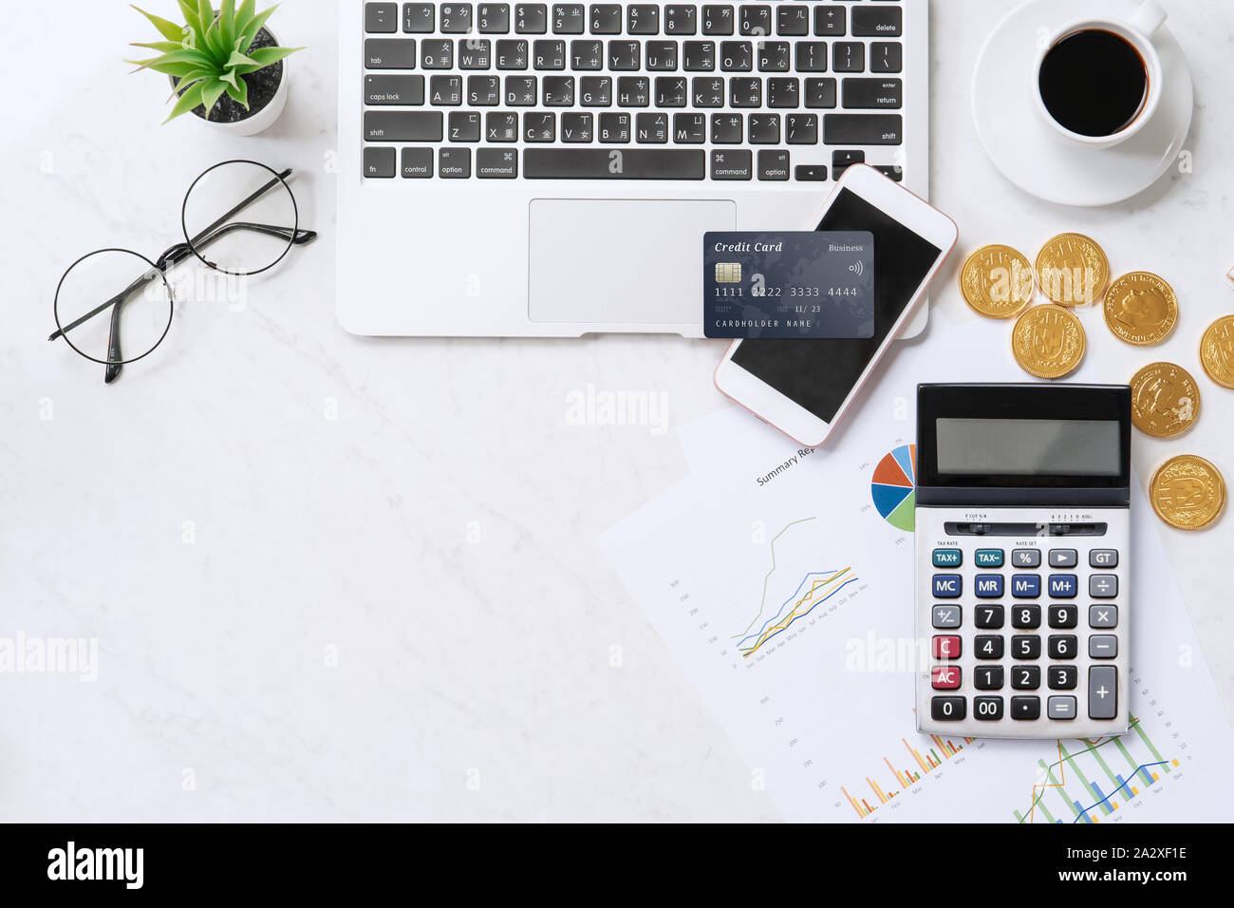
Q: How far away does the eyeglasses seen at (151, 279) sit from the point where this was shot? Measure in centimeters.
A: ~50.8 centimeters
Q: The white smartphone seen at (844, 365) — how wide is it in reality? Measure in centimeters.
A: ~6.8 centimeters
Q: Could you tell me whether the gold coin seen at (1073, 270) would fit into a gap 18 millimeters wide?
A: Nope
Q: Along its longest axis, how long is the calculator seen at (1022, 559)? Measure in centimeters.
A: ~17.3 centimeters
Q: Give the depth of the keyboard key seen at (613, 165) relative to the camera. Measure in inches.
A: ~19.3 inches
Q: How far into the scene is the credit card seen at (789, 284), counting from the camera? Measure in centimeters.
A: ~49.5 centimeters
